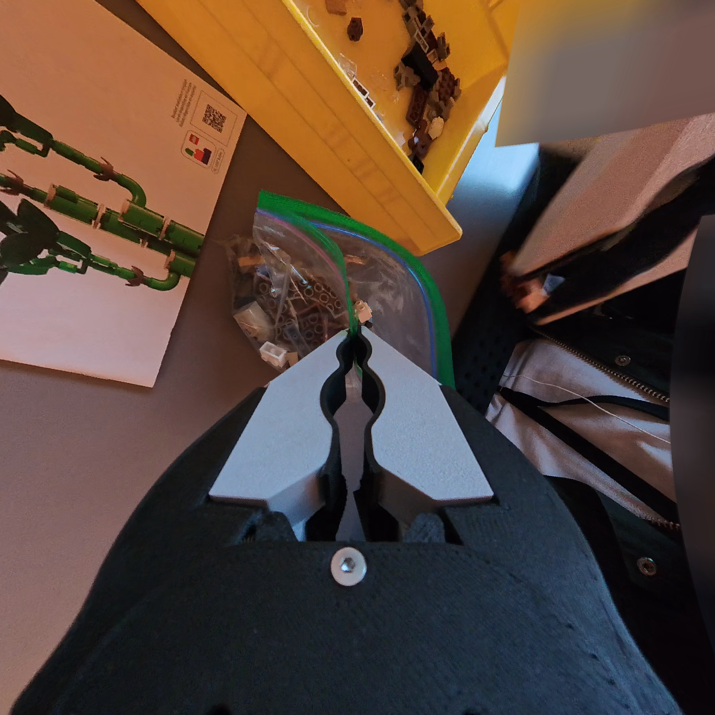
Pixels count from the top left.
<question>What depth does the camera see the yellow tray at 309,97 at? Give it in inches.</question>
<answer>6.5</answer>
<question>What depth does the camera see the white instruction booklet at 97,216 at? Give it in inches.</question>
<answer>6.8</answer>
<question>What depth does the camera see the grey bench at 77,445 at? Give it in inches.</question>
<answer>7.2</answer>
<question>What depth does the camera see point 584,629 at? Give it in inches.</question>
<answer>1.8</answer>
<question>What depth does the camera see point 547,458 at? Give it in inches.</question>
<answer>12.5</answer>
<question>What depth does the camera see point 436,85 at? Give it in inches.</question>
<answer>10.9</answer>
